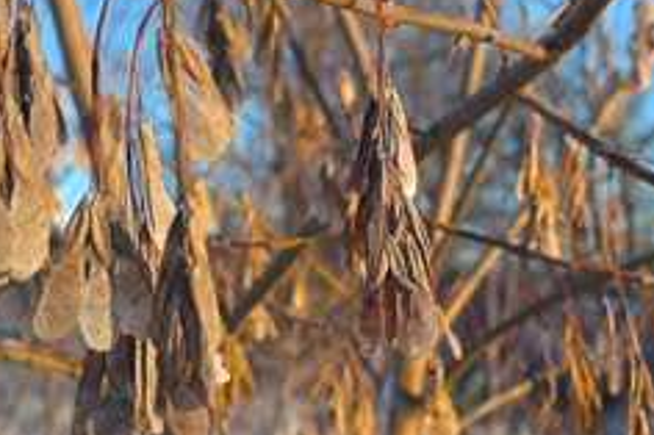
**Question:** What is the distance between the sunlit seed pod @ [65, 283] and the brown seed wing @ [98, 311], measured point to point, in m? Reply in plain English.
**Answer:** The vector from the sunlit seed pod @ [65, 283] to the brown seed wing @ [98, 311] has a length of 0.011 meters.

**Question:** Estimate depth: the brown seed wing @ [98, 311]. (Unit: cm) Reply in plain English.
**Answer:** From where the picture was taken, the brown seed wing @ [98, 311] is about 42.1 centimeters away.

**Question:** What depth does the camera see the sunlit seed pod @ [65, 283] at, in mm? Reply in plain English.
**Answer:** The sunlit seed pod @ [65, 283] appears at a camera distance of 423 millimeters.

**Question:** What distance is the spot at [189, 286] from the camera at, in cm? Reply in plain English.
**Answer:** From the viewpoint of this photo, the spot at [189, 286] is 41.7 centimeters away.

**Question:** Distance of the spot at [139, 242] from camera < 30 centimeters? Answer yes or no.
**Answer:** No.

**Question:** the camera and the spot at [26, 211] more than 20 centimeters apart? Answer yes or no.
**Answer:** Yes.

